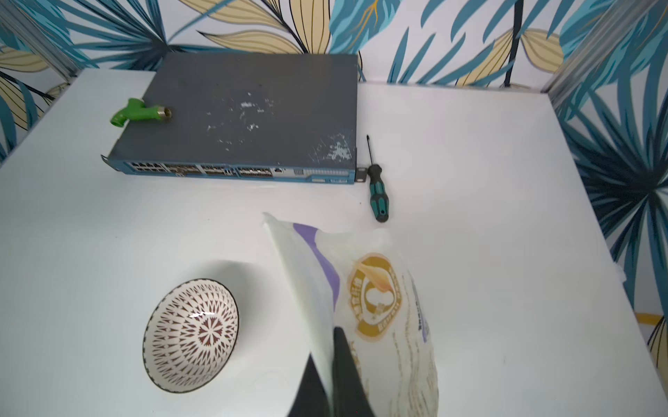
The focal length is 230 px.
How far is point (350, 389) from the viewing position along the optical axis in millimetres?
63

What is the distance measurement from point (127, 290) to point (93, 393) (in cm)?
12.1

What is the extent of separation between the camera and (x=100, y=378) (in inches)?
12.28

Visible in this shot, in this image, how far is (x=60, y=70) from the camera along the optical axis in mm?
605

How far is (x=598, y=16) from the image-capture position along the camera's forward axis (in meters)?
0.417

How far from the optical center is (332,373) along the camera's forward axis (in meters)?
0.069

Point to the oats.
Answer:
(380, 306)

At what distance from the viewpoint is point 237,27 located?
499 mm

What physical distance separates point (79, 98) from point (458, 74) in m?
0.883

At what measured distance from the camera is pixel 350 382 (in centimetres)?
6.5

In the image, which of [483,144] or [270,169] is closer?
[270,169]

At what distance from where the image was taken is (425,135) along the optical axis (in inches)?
18.48

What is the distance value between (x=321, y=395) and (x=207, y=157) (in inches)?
16.79

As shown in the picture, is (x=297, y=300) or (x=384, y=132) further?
(x=384, y=132)

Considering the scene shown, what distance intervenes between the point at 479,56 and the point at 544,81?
16.9 centimetres

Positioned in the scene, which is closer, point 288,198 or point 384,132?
point 288,198

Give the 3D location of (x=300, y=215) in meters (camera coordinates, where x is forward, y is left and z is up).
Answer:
(0.404, 0.049, -0.015)

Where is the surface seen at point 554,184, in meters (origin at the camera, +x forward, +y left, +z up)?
(0.412, -0.399, 0.035)
